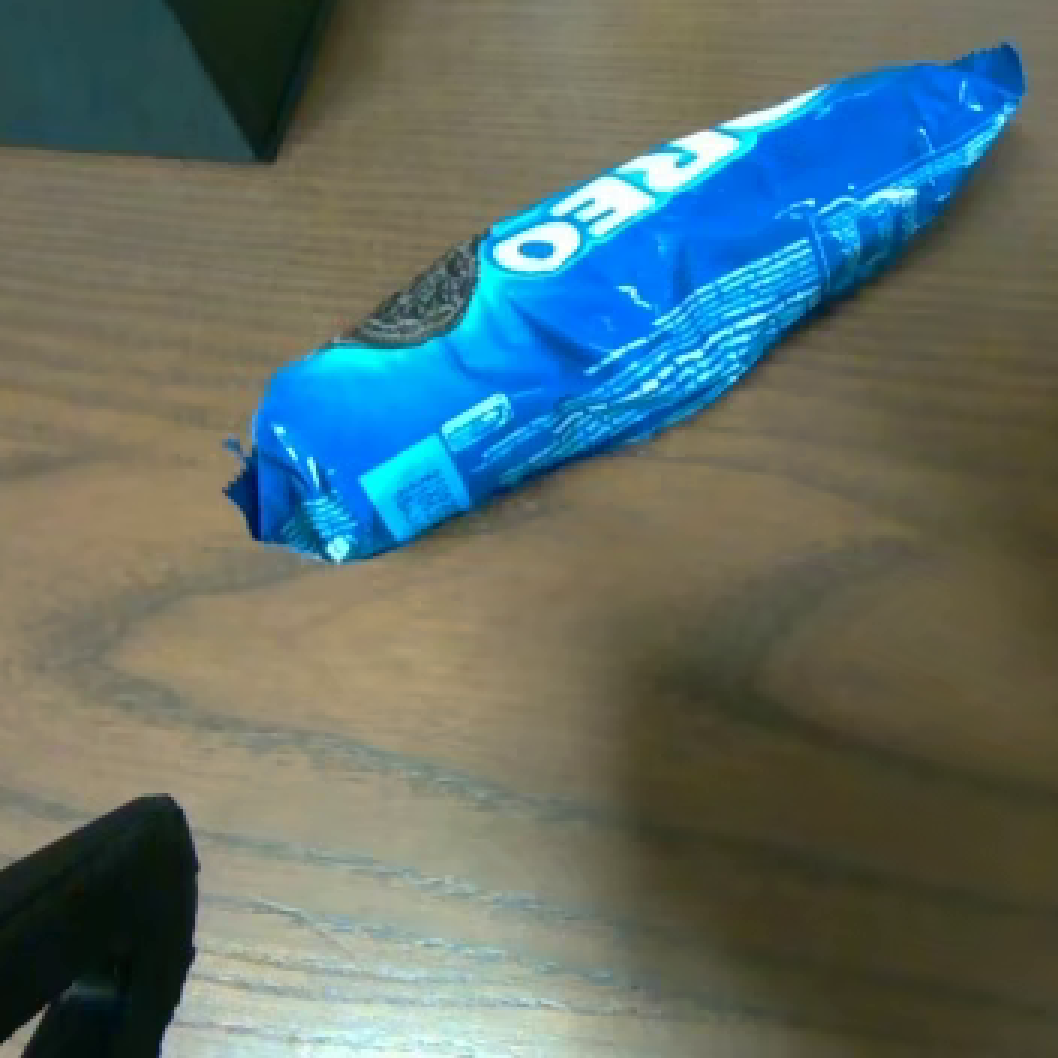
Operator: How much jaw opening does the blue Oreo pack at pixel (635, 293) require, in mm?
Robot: about 53 millimetres
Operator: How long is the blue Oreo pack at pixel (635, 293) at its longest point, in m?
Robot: about 0.172 metres
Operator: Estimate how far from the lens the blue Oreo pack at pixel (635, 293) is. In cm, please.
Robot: about 19.4 centimetres
